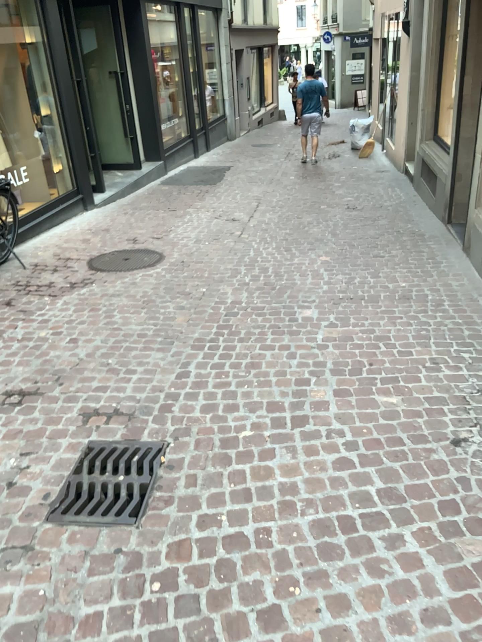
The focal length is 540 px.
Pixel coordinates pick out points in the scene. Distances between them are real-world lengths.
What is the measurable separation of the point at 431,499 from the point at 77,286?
11.3 ft

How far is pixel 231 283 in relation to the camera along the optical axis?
14.8 ft

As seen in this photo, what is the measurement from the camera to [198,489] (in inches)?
88.4

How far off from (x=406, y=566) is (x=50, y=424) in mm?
1817

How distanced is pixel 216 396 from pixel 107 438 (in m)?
0.61

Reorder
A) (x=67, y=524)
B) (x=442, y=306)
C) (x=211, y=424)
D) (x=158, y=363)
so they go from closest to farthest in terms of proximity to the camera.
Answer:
1. (x=67, y=524)
2. (x=211, y=424)
3. (x=158, y=363)
4. (x=442, y=306)

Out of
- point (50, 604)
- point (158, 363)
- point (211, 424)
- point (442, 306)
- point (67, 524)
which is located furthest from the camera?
point (442, 306)

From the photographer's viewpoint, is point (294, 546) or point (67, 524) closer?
point (294, 546)

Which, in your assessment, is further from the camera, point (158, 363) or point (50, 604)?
point (158, 363)

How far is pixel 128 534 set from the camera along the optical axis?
2.04 metres

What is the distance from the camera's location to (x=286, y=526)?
1997mm

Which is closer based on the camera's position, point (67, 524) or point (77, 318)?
point (67, 524)

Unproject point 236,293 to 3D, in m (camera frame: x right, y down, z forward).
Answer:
(-0.03, -0.16, 4.29)

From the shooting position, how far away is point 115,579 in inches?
72.6

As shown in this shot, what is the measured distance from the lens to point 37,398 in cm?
296

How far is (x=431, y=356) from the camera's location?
3090mm

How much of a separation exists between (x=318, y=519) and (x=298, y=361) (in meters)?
1.26

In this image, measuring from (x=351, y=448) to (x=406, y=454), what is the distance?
234mm

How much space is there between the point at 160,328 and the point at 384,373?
1571 mm

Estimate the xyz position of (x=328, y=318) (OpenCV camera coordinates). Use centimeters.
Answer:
(61, 3, 371)

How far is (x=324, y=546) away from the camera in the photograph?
74.5 inches

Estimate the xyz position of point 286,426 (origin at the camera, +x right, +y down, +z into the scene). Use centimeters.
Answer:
(22, 54, 259)

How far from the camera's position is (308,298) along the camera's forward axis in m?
4.08
